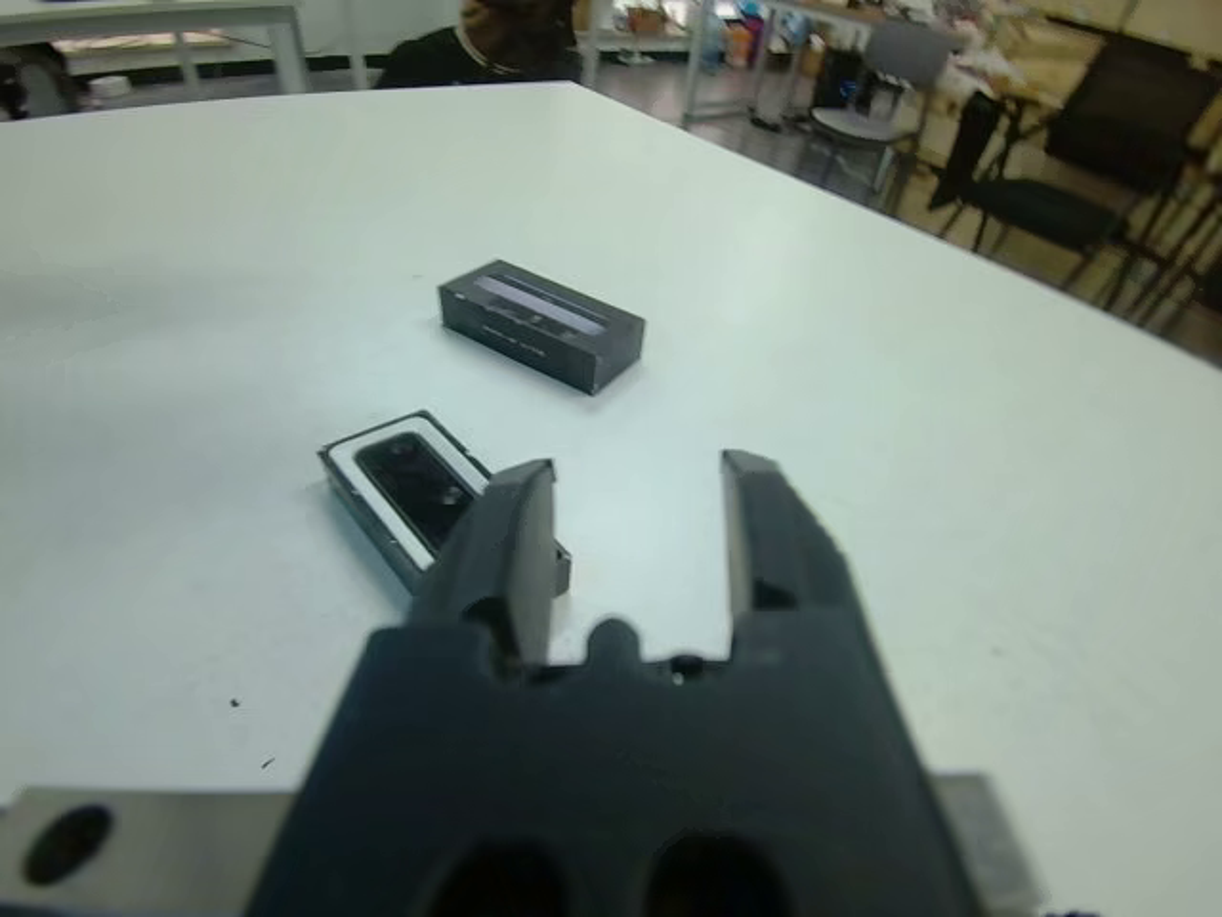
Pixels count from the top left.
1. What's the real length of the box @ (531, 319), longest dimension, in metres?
Roughly 0.117 metres.
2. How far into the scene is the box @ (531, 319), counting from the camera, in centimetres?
Around 31.2 centimetres.
